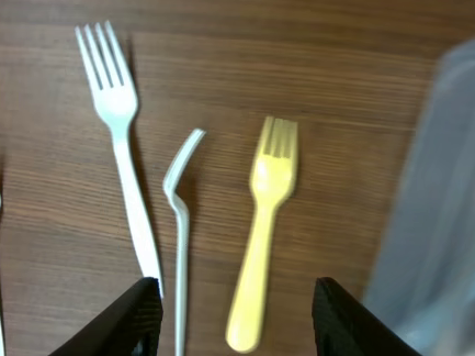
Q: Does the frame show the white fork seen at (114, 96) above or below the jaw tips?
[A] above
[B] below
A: [A] above
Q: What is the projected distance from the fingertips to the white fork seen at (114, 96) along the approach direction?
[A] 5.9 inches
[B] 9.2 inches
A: [A] 5.9 inches
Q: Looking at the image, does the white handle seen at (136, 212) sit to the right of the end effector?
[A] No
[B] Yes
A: [A] No
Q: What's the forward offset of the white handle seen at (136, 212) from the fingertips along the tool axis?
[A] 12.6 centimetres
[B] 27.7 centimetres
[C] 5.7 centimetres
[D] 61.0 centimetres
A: [A] 12.6 centimetres
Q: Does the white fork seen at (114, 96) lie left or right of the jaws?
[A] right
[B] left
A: [B] left
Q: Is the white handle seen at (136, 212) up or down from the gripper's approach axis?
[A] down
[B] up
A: [A] down
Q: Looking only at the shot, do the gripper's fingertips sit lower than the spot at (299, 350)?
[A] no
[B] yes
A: [A] no
